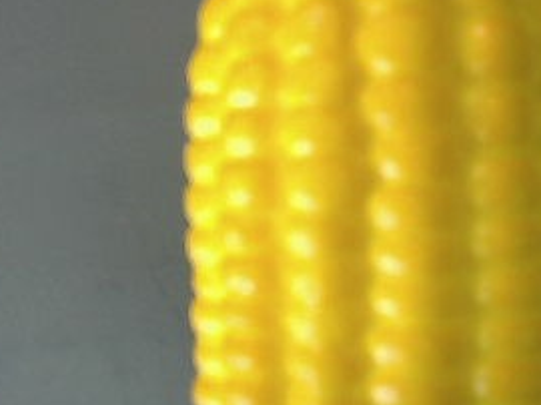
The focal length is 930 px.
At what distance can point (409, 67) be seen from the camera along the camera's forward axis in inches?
3.56

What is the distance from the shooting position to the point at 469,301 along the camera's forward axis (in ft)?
0.295

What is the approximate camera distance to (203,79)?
0.103 metres

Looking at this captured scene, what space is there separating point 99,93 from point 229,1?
11.6cm

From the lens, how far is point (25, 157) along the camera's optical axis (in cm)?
21.7

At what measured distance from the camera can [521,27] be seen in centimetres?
9.1

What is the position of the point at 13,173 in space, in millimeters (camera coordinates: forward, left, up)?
(218, 59, 7)

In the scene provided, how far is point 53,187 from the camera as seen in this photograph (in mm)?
219

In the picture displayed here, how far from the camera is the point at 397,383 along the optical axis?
0.298 ft

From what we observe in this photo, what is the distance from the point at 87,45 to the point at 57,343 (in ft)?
0.242

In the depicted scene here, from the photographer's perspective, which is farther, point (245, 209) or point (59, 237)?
point (59, 237)

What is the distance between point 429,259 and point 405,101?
0.016 m

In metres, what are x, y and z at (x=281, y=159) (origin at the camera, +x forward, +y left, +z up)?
(0.094, -0.001, 0.004)

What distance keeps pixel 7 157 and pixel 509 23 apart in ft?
0.499

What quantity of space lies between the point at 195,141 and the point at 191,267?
12.3cm

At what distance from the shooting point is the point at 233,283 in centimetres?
9.8

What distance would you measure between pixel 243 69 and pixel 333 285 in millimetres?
25

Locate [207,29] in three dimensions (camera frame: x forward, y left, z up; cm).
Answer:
(10.4, 0.7, 2.0)

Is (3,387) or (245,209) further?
(3,387)

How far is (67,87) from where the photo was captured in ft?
0.694
